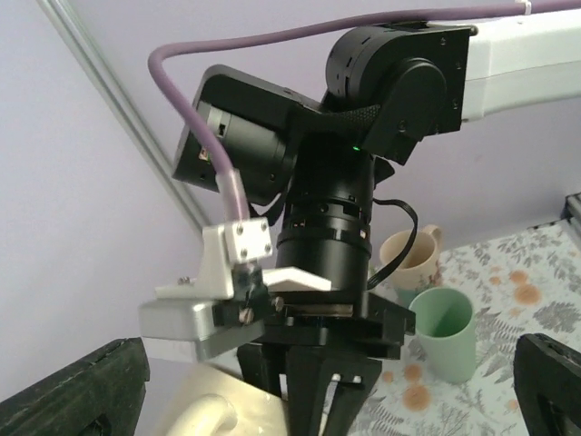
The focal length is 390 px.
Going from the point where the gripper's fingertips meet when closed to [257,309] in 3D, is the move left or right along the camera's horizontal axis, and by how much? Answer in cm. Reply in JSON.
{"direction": "left", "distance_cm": 2.3}

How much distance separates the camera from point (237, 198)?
169mm

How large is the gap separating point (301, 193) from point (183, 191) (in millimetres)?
616

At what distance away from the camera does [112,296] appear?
1.975 ft

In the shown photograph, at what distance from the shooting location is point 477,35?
20.4 cm

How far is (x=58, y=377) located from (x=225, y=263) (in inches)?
3.31

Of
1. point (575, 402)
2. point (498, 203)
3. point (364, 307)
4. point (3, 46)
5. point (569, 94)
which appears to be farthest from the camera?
point (498, 203)

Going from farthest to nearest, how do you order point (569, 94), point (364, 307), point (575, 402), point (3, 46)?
point (3, 46)
point (569, 94)
point (364, 307)
point (575, 402)

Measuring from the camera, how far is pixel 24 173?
527 millimetres

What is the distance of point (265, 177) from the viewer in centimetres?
22.0

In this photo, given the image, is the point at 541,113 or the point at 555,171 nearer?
the point at 541,113

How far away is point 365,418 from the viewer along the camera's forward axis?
1.877ft

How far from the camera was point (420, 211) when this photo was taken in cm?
79.0

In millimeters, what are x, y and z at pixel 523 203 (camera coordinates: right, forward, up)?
(471, 757, 30)

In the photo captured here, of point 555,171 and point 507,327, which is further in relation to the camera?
point 555,171

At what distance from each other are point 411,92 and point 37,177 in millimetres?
522

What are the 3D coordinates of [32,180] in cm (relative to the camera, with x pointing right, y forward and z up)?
(-33.4, 53.3, 4.9)

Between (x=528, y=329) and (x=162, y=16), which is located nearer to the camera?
(x=528, y=329)

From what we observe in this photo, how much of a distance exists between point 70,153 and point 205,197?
0.911 feet

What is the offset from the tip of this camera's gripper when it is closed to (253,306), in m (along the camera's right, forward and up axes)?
(-0.024, 0.069, -0.002)

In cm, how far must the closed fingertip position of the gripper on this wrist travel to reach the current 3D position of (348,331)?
11.0

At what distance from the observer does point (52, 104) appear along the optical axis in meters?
0.594

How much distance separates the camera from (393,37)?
0.651ft

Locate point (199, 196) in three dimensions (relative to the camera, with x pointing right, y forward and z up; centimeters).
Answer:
(-18.6, 82.7, 4.4)

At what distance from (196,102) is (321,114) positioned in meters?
0.067

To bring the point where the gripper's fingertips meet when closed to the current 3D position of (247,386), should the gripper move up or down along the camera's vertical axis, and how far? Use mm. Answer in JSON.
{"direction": "down", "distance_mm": 53}

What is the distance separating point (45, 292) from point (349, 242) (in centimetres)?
44.9
